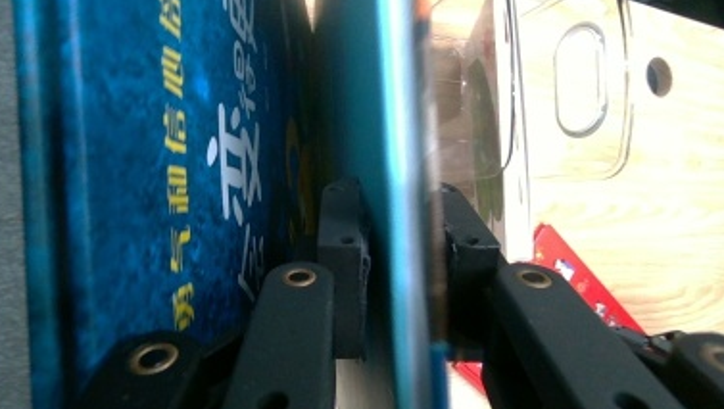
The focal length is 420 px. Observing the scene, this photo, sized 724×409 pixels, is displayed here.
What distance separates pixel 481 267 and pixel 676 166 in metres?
0.59

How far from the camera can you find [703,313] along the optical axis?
0.55 m

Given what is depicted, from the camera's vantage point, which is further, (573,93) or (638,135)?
(638,135)

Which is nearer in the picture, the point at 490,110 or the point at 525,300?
the point at 525,300

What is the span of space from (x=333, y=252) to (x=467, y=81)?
0.27m

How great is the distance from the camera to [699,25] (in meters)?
0.56

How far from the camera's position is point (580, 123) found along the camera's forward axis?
30.9 centimetres

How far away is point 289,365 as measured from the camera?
0.05 metres

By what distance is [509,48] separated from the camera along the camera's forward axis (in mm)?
263

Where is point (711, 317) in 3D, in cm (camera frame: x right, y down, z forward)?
(45.4, 14.8, 55.5)

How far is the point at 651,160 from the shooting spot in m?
0.52

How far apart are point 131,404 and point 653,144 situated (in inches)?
24.19

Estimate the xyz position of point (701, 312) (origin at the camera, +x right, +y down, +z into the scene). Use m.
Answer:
(0.436, 0.138, 0.547)

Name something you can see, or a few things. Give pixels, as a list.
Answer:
- blue picture book (231, 169)

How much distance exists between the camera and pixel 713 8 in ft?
4.58

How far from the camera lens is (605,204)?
0.48 m

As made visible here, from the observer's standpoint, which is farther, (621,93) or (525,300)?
(621,93)

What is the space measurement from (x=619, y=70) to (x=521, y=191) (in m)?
0.11
